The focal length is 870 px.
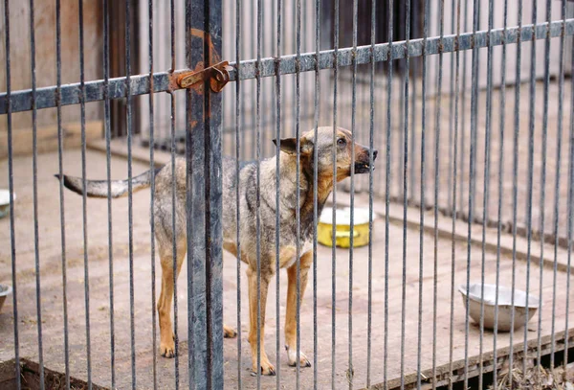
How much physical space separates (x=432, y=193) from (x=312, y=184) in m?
5.26

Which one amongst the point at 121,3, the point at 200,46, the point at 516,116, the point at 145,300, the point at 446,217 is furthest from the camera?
the point at 121,3

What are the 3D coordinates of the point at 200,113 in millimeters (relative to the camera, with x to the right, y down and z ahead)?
(-405, -380, 4086)

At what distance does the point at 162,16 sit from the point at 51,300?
20.2ft

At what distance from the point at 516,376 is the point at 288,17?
866 cm

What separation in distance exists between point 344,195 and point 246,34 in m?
3.92

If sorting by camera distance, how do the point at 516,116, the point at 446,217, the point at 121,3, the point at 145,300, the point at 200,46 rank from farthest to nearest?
the point at 121,3
the point at 446,217
the point at 145,300
the point at 516,116
the point at 200,46

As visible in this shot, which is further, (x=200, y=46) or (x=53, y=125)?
(x=53, y=125)

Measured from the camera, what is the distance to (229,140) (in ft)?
39.4

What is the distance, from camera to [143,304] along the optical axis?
22.3 ft

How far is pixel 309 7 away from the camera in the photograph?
516 inches

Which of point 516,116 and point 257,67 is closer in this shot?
point 257,67

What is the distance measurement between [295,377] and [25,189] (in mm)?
5588

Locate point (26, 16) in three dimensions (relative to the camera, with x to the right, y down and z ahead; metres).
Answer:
(-3.24, -2.21, 10.87)

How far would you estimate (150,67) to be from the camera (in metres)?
3.84

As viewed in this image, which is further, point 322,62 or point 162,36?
point 162,36

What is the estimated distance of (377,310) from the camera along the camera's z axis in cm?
670

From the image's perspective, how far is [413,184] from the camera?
955cm

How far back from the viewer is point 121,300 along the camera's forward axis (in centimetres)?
685

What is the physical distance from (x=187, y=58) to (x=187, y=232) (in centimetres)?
82

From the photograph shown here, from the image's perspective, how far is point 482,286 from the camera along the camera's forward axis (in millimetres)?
5211

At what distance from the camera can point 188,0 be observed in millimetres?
3945

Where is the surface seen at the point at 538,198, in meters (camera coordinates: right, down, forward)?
(2.99, 0.05, 10.39)
